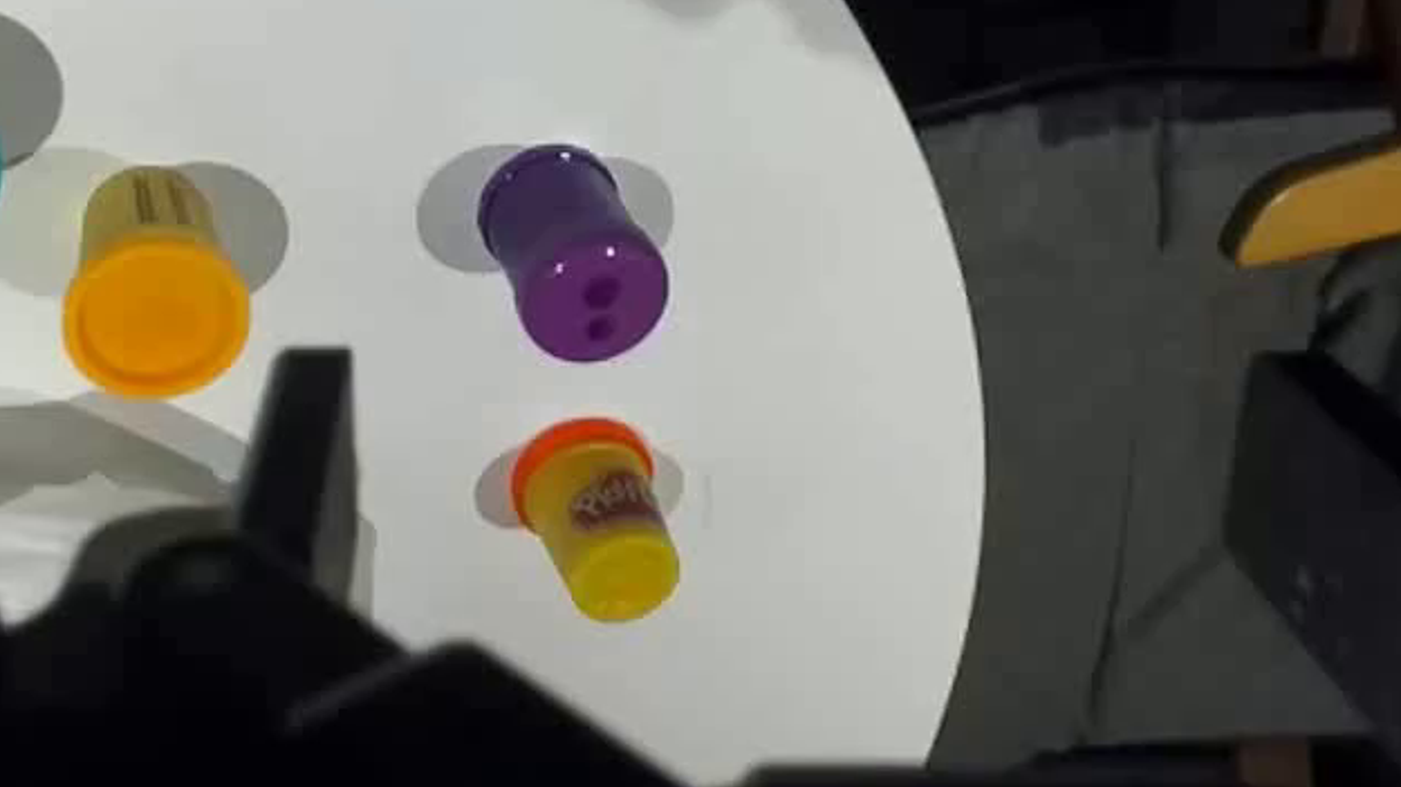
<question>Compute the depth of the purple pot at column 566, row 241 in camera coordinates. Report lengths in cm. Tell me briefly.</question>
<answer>The camera is separated from the purple pot at column 566, row 241 by 47.3 cm.</answer>
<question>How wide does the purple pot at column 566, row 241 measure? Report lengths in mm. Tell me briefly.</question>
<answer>To fit around the purple pot at column 566, row 241, the fingers should spread 39 mm.</answer>
